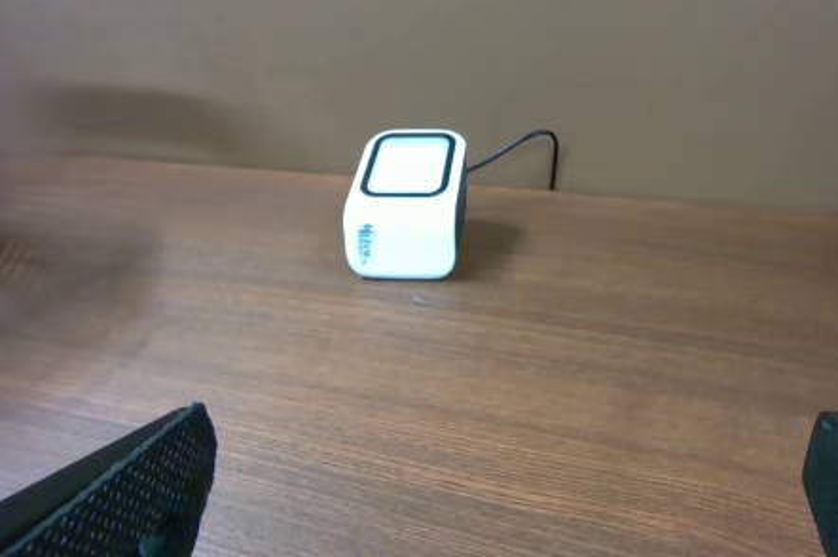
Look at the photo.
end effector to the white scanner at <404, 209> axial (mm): 364
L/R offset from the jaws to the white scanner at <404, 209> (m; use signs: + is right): -0.08
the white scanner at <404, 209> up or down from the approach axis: down
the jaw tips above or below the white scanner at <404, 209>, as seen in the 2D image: below
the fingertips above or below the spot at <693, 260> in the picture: below
